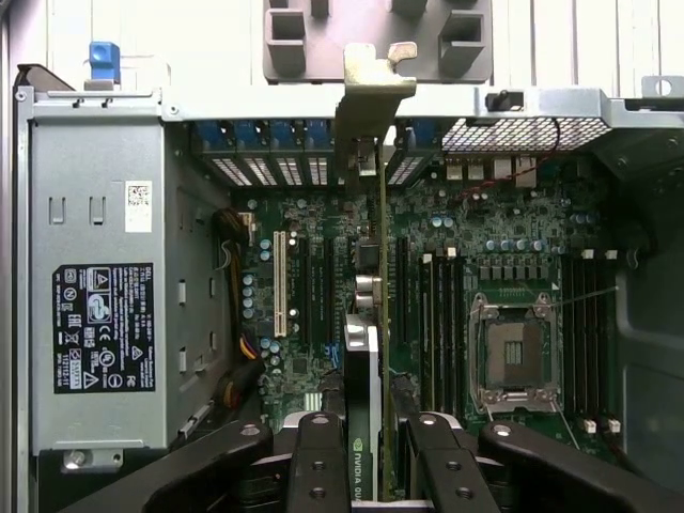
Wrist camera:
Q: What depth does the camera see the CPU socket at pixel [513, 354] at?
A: 355 mm
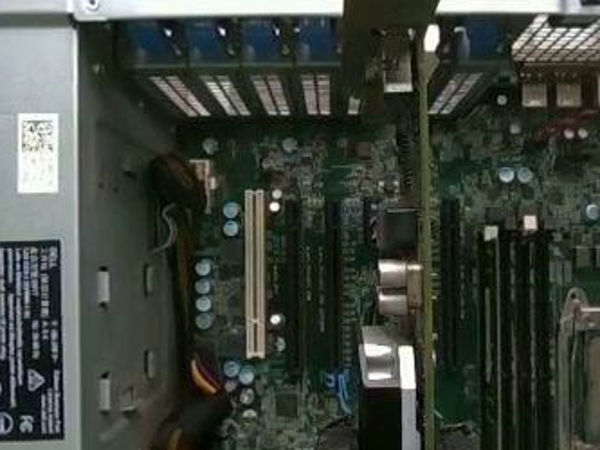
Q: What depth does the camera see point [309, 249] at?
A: 372 mm
